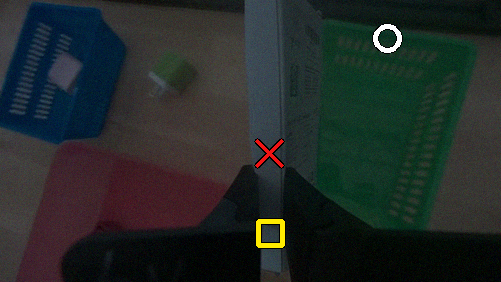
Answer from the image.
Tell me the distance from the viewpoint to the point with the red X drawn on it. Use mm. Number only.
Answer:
88
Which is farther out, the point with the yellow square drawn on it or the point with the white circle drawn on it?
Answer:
point with the white circle drawn on it
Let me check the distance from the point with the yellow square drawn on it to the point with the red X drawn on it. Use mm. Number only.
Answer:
29
